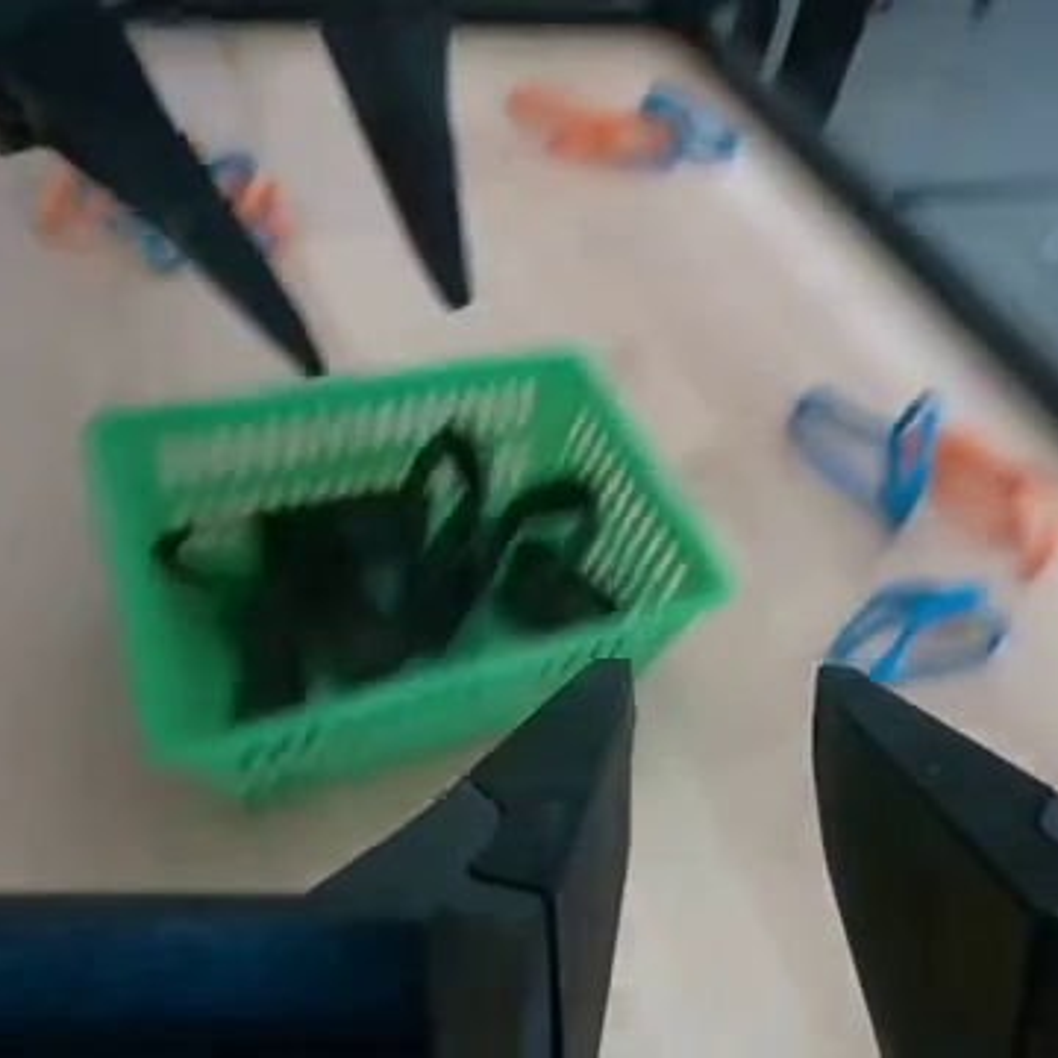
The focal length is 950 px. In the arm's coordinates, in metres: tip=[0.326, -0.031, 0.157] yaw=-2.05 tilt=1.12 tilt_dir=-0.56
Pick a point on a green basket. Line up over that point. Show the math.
Green basket: pixel (213, 459)
Going straight down, the gripper lands: below the picture
Error right in the picture ≈ -0.121 m
Error up in the picture ≈ 0.146 m
Picture right, in the arm's axes = (cos(yaw), sin(yaw)) = (cos(-2.05), sin(-2.05)) = (-0.461, -0.887)
Picture up, in the arm's axes = (-sin(yaw), cos(yaw)) = (0.887, -0.461)
Move = error right × picture right + error up × picture up = -0.121 × (-0.461, -0.887) + 0.146 × (0.887, -0.461) = (0.185, 0.040) m
New position = tip + move = (0.326, -0.031) + (0.185, 0.040) = (0.511, 0.009) m
Length of the move = √(0.185² + 0.040²) = 0.189 m
Already lined up (within 0.02 m)? 0.189 ≥ 0.02, so no
